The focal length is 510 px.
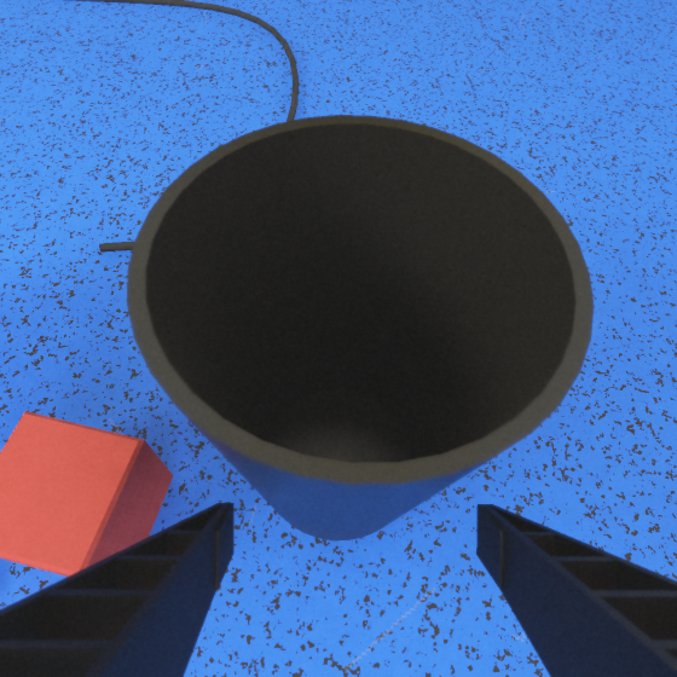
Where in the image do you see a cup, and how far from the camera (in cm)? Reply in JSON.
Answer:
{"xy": [358, 312], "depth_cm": 15.7}

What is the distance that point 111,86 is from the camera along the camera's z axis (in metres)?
0.290

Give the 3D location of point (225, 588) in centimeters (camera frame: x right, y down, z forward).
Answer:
(-3.5, 7.7, 15.9)

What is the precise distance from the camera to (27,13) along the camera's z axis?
326mm

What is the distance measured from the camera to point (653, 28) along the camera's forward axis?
347 millimetres

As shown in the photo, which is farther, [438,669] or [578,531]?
[578,531]

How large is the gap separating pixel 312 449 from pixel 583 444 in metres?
0.099

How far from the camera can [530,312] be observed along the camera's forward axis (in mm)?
103

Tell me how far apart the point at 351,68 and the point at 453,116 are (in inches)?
2.83

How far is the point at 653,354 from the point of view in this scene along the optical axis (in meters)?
0.210

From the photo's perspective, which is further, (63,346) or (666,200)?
(666,200)

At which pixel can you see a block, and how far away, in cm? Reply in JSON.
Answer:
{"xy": [75, 493], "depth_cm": 13.6}

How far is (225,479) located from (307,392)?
0.136 ft

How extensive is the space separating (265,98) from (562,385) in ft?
0.873

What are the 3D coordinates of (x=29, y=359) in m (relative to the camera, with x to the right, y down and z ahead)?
(-0.119, 0.008, 0.198)

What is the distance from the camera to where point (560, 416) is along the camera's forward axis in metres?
0.194

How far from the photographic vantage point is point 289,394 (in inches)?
7.13

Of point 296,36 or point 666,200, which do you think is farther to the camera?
point 296,36

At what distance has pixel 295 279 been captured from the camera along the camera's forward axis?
0.141 metres
